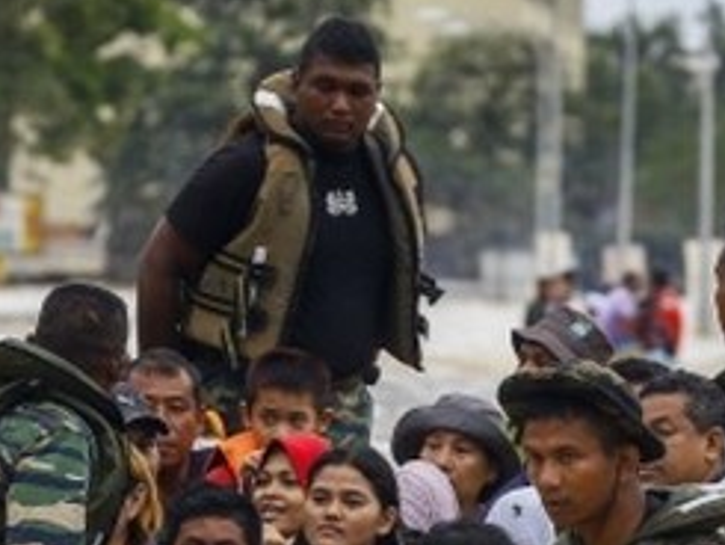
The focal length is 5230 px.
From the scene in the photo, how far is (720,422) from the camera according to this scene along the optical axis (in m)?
11.0

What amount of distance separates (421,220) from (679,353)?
51535 mm

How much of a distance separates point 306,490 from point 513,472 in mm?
905

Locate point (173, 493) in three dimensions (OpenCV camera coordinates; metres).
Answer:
(-0.51, 0.59, 14.06)

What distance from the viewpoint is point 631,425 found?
9167mm

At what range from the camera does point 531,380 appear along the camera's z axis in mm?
9134

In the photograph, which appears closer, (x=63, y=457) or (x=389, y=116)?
(x=63, y=457)

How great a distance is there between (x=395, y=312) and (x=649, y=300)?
1799 inches

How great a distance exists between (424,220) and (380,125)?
1.93ft

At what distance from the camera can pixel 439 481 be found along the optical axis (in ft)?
44.2

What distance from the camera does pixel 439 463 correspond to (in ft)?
44.7

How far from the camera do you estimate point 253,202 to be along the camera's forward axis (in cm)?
1407

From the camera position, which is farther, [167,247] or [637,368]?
[167,247]

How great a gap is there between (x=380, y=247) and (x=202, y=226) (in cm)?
54

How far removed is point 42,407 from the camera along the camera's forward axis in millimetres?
11621

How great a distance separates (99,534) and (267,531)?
173 cm

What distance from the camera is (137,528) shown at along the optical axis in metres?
12.9

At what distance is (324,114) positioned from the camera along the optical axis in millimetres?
13895

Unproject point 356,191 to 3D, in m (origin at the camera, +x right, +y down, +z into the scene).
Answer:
(-0.02, -0.22, 14.19)

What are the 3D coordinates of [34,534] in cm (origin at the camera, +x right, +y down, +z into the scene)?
(-72, 57, 1143)
